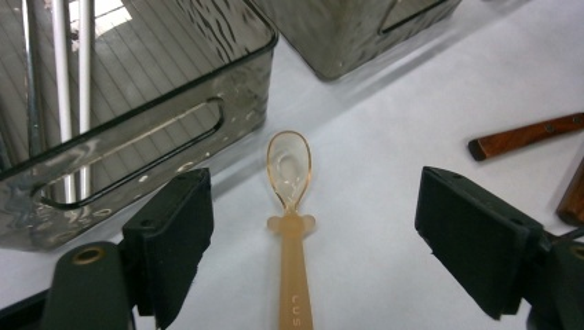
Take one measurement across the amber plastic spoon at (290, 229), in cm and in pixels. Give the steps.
True span ≈ 2.6 cm
Opposite edges: (270, 230), (313, 229)
Span in the image = √((313 - 270)² + (230 - 229)²) = 43 px
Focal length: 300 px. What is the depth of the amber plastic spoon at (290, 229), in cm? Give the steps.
Depth = focal length · true span / span in the image = 300 · 2.6 / 43 = 18.1 cm
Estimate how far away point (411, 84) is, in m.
0.228
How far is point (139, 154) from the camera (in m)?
0.182
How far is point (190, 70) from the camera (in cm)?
20.7
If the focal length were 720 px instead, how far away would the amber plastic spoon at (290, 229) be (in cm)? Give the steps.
Depth = focal length · true span / span in the image = 720 · 2.6 / 43 = 43.5 cm
